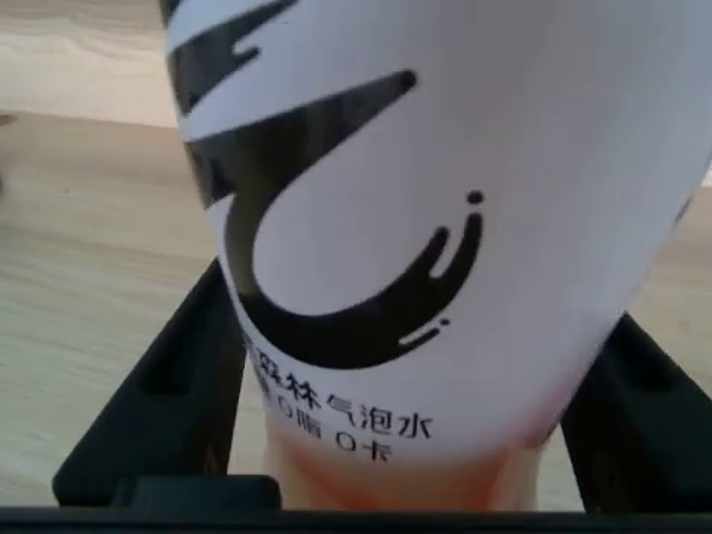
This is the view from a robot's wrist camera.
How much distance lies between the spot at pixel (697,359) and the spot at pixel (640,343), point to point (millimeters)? 177 millimetres
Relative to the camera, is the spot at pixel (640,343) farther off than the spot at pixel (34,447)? no
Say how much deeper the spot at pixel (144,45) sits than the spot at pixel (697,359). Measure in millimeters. 226 millimetres
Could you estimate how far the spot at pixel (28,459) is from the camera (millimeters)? 171 millimetres
